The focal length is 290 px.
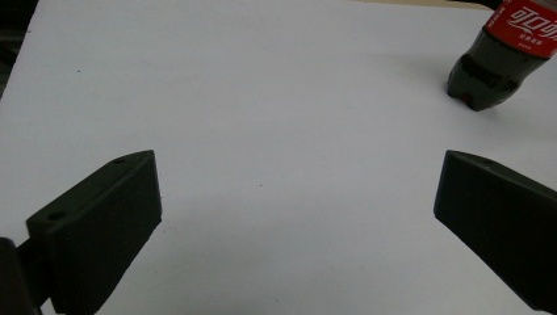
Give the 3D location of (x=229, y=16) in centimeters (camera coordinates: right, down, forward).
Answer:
(-5.5, -15.7, 31.5)

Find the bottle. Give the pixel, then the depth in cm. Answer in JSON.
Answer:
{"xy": [499, 58], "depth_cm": 25.2}

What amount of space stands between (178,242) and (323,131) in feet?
0.44

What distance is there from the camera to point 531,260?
2.56 inches

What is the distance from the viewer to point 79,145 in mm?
171

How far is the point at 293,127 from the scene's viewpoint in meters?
0.22

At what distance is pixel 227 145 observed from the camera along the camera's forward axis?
0.643 ft

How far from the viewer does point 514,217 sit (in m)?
0.07

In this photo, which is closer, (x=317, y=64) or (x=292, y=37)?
(x=317, y=64)

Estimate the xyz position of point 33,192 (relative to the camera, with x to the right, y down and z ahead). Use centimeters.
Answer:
(-12.9, 1.8, 14.9)

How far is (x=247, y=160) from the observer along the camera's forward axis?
0.627 feet

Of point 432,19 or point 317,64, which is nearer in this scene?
point 317,64

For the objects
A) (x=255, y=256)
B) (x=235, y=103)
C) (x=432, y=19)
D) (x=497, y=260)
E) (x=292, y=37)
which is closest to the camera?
(x=497, y=260)

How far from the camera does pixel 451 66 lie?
1.148 feet

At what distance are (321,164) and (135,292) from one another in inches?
5.24

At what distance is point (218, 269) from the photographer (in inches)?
5.68

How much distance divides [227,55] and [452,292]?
249mm

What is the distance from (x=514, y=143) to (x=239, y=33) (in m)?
0.29
